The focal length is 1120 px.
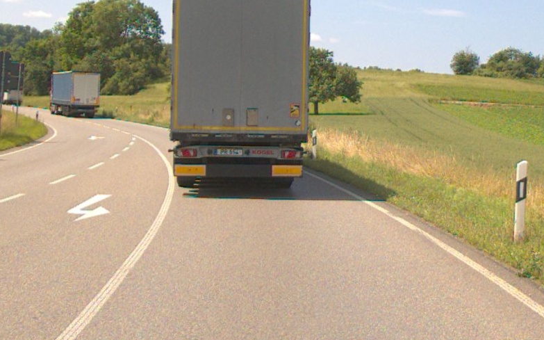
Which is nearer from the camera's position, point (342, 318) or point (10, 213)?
point (342, 318)

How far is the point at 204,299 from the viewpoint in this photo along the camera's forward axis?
9.51 metres

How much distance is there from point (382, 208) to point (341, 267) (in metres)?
7.16

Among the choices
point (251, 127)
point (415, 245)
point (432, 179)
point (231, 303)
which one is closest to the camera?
point (231, 303)

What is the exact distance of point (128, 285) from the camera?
10.4 meters

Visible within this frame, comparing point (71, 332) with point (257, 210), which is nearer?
point (71, 332)

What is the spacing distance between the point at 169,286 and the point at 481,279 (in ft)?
9.67

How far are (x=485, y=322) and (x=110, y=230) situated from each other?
24.9 ft

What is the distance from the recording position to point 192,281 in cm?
1057

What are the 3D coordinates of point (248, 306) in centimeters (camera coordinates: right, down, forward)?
(-18, 105, 921)

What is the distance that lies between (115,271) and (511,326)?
4.43 meters

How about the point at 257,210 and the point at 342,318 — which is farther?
the point at 257,210

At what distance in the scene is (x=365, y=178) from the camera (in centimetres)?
2551

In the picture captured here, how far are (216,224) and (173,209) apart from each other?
7.93 feet

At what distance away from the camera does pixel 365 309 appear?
8.98 meters

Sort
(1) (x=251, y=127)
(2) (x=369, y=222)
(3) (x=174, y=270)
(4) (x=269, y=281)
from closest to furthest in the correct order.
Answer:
1. (4) (x=269, y=281)
2. (3) (x=174, y=270)
3. (2) (x=369, y=222)
4. (1) (x=251, y=127)

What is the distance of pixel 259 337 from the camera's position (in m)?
7.98

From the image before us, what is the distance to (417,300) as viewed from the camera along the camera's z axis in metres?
9.50

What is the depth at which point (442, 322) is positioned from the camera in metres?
8.54

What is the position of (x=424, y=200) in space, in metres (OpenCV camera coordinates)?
(2.66, 0.51, 19.51)

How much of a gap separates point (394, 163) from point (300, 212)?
11649 millimetres

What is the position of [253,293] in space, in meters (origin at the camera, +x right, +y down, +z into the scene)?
(-0.15, 1.02, 9.79)

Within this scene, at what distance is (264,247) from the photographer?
13196 millimetres
